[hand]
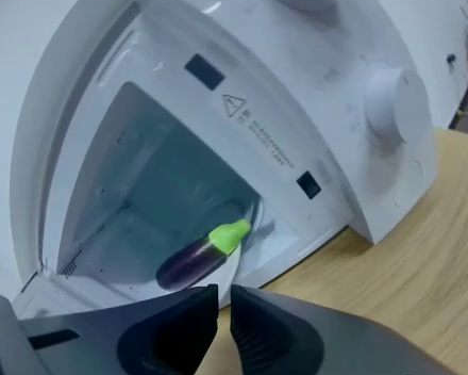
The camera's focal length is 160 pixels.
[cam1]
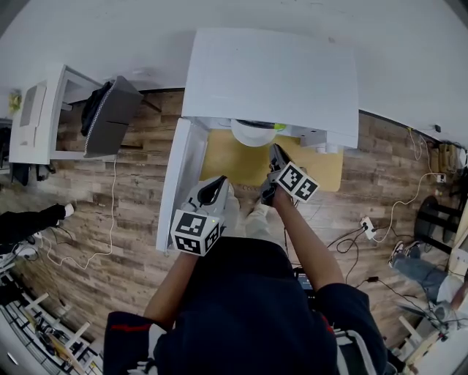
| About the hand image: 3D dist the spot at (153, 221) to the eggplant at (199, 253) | 30.7 centimeters |
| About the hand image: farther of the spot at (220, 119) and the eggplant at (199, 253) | the eggplant at (199, 253) |
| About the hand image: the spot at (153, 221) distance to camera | 38.7 centimeters |
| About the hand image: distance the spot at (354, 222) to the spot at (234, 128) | 12.4 centimeters |
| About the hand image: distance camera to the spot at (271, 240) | 16.5 centimeters |
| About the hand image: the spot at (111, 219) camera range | 28.5 centimeters |
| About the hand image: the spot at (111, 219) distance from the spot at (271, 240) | 32.6 centimeters |
